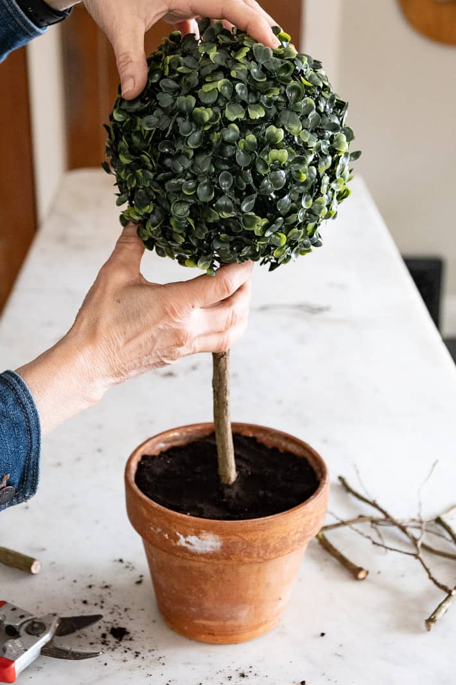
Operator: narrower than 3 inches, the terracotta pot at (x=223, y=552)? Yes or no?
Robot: No.
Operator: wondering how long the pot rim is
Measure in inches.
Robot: 6.2 inches.
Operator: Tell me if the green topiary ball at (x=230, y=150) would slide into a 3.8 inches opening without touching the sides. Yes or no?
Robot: No.
